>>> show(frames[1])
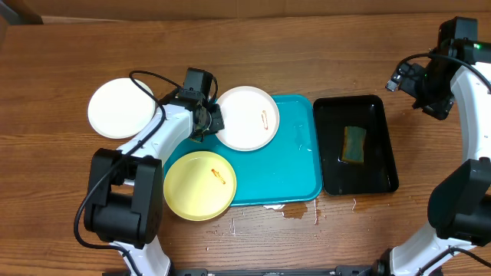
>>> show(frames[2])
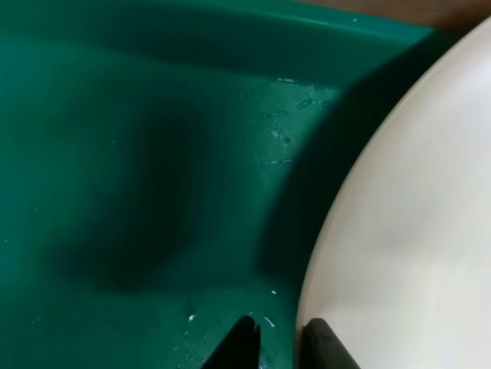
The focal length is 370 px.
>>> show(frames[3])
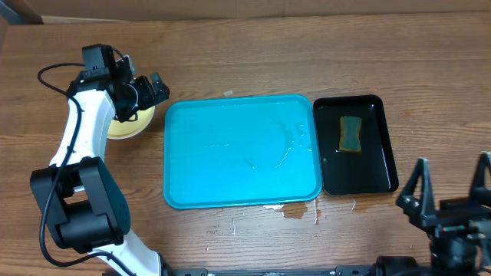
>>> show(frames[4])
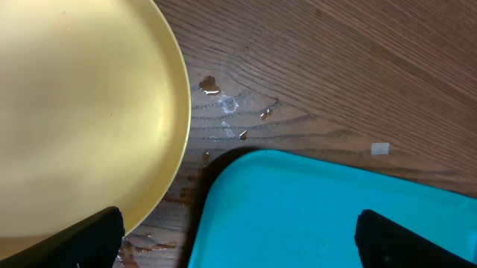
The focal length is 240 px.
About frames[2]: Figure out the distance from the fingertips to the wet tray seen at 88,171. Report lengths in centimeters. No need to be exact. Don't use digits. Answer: seven centimetres
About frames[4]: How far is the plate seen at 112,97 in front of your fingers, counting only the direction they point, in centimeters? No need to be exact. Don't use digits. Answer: eight centimetres
